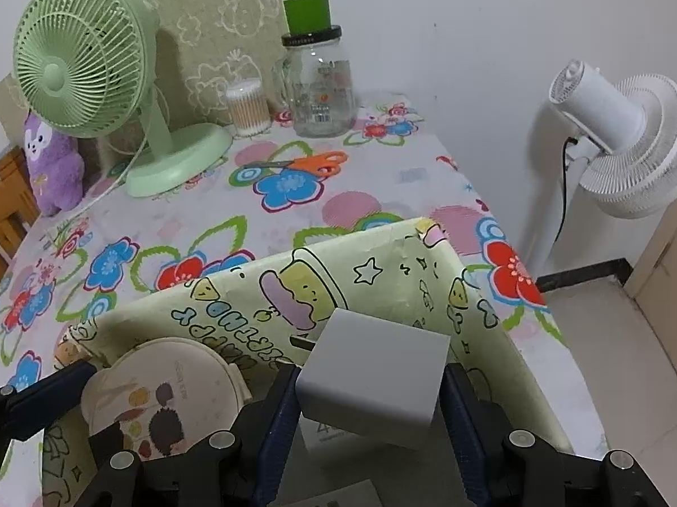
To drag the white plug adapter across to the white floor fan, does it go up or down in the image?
Up

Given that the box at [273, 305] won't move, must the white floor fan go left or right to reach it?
Left

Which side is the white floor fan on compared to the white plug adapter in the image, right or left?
Right

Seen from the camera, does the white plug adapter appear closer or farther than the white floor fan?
Closer

